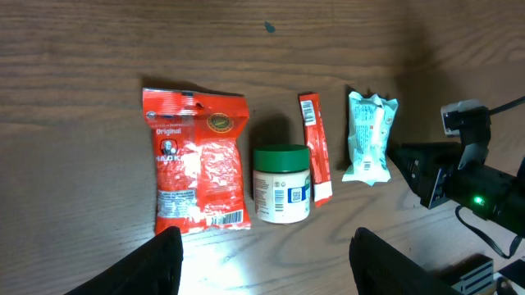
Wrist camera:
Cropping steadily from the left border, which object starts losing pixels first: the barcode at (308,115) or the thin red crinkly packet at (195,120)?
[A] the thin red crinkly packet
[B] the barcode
[A] the thin red crinkly packet
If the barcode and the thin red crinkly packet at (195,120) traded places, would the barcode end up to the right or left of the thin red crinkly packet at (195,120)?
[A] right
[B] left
[B] left
